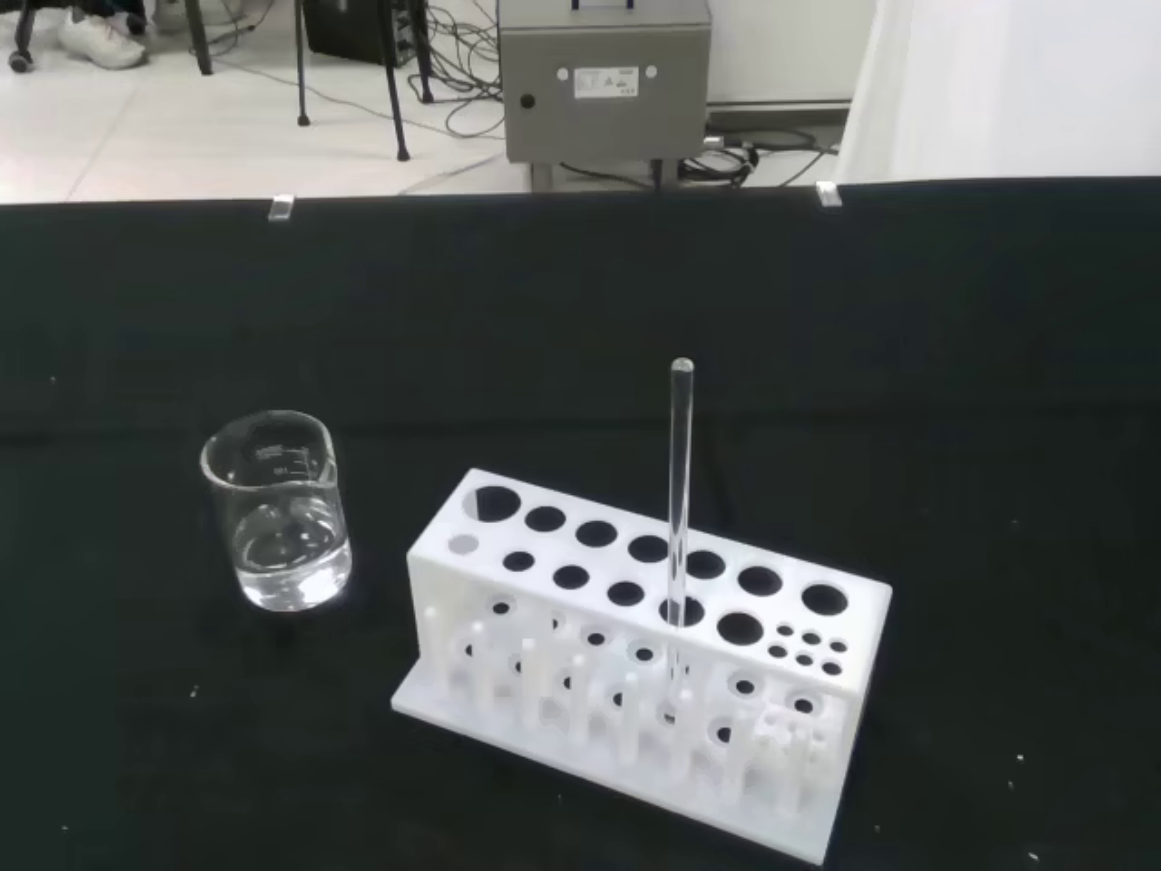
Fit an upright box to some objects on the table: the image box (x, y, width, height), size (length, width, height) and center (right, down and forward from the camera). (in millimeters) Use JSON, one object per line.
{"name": "clear glass beaker", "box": [201, 410, 151, 202], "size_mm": [69, 66, 98], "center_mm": [-169, 46, 632]}

